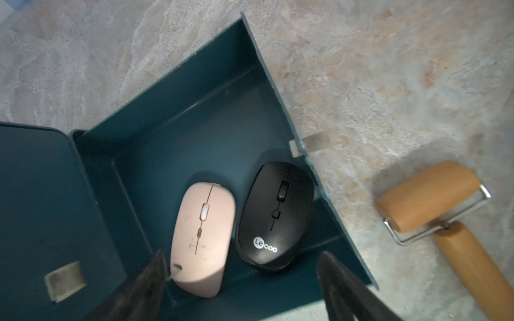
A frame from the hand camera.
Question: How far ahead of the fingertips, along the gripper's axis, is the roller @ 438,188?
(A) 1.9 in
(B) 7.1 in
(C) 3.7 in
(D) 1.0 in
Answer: (A)

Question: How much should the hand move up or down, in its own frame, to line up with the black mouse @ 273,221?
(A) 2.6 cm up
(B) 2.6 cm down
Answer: (B)

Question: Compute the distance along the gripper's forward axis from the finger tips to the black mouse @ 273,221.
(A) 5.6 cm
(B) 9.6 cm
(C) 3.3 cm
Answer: (A)

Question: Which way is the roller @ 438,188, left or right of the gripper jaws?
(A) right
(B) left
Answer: (A)

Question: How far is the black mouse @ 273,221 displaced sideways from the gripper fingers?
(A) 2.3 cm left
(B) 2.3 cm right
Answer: (B)

